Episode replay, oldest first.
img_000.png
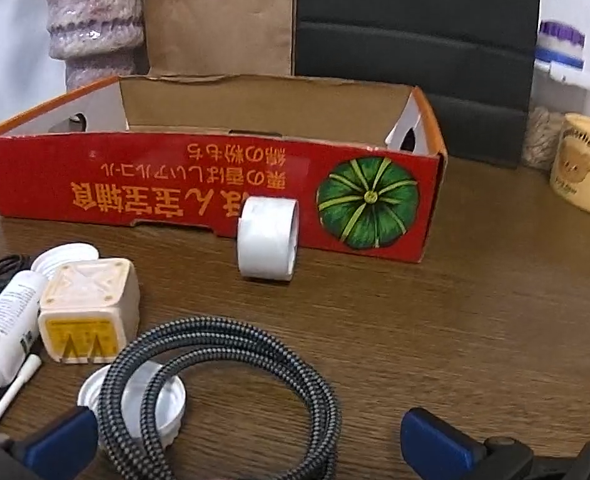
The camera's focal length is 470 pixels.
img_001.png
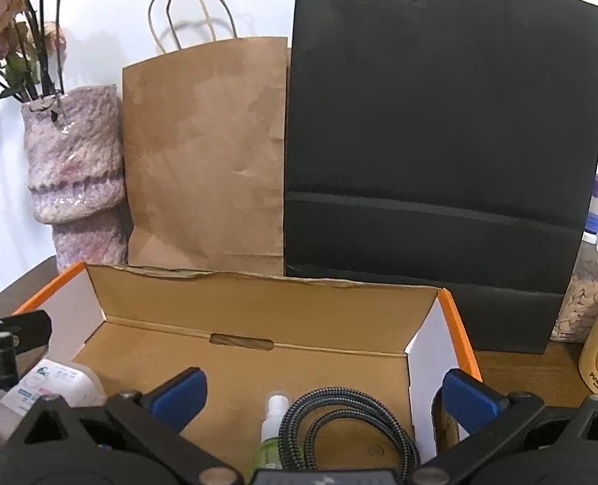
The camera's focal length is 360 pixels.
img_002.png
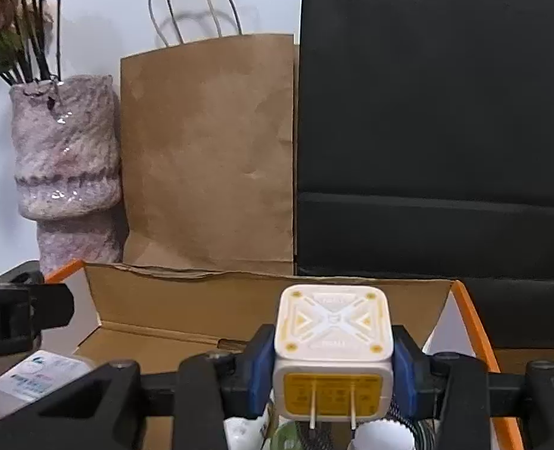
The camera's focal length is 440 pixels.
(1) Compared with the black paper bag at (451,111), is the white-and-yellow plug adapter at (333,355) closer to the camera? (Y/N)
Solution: Y.
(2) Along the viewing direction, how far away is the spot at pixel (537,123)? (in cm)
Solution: 29.1 centimeters.
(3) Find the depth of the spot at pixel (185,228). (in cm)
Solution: 44.9 centimeters.
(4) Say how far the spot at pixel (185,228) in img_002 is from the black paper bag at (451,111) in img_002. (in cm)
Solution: 28.0 centimeters.
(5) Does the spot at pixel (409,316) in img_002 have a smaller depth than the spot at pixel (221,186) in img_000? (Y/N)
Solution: N.
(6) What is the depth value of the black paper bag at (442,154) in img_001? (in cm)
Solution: 25.3 centimeters.
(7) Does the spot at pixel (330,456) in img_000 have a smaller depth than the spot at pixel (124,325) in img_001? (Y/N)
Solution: Y.
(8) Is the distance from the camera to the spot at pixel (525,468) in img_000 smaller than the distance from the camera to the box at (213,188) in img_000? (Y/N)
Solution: Y.
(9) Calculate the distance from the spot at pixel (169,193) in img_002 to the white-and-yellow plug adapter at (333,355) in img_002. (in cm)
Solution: 36.1 centimeters.
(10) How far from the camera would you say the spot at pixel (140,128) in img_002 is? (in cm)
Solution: 46.0 centimeters.
